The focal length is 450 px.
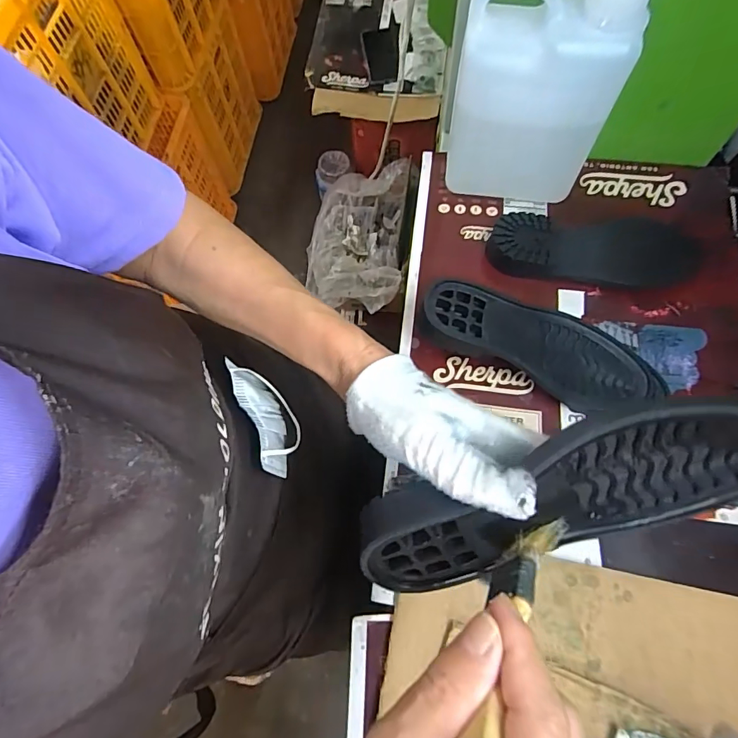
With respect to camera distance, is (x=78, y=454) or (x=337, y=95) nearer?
(x=78, y=454)

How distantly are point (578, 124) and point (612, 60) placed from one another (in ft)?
0.18

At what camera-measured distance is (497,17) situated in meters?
0.35

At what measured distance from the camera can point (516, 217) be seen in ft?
1.47

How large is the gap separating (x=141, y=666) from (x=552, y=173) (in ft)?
1.61

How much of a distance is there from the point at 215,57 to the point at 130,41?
35.4 cm

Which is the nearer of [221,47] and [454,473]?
[454,473]

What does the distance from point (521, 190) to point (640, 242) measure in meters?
0.13

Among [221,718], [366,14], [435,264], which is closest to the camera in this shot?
[435,264]

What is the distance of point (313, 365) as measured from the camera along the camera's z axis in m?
0.29

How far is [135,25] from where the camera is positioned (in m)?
1.01

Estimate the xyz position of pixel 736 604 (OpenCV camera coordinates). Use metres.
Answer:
(0.262, 0.168, 0.323)

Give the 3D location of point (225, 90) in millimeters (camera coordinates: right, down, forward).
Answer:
(-445, -860, 1398)

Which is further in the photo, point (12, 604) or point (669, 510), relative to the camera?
point (669, 510)

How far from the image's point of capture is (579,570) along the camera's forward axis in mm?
338

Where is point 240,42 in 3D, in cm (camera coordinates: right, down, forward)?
(-41.0, -104.1, 144.0)

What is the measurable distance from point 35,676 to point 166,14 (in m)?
1.29

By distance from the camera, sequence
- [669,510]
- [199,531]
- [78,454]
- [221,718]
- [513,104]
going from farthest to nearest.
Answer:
[221,718] > [513,104] > [669,510] > [199,531] > [78,454]

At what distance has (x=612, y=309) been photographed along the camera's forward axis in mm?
442

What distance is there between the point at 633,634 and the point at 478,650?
0.785ft

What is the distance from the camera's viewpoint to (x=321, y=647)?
0.46 m

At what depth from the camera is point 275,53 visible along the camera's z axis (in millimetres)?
1658

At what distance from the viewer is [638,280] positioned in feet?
1.45
